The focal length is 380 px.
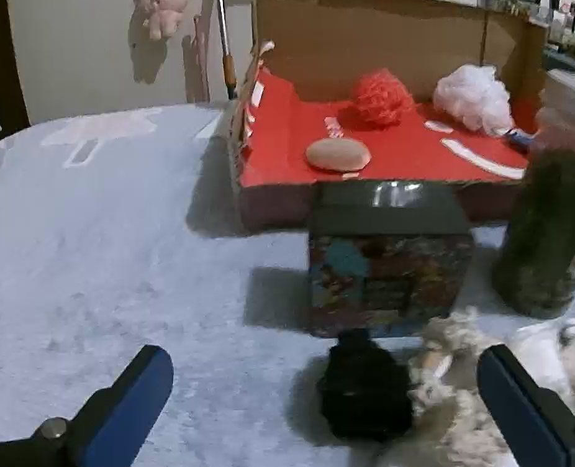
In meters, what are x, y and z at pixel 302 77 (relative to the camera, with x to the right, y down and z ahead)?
(0.015, -0.185, 0.425)

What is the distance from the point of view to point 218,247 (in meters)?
0.23

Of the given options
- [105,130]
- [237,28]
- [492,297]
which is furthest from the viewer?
[237,28]

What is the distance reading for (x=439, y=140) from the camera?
0.35 metres

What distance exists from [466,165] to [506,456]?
0.828 ft

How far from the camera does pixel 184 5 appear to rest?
1036mm

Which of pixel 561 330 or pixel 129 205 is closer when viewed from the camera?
pixel 561 330

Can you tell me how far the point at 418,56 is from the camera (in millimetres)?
406

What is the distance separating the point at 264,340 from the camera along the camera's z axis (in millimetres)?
177

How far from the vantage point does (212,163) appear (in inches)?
12.79

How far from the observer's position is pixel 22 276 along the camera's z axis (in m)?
0.22

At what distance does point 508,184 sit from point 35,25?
156.5cm

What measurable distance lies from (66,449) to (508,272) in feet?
0.69

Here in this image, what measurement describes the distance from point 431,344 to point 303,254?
9.8 cm

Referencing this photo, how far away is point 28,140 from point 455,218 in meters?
0.50

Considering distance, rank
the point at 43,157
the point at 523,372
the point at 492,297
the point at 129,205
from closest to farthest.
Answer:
the point at 523,372 → the point at 492,297 → the point at 129,205 → the point at 43,157

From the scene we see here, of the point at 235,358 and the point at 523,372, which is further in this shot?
the point at 235,358

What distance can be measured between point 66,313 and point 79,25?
1339 millimetres

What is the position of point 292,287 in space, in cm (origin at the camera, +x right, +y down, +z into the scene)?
(0.3, 2.9, 20.5)

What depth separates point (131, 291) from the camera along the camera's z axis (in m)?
0.21

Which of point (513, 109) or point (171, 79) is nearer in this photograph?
point (513, 109)

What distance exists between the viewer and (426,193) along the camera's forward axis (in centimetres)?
16.1

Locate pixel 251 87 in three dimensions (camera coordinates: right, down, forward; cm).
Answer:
(-3.3, -12.6, 31.1)
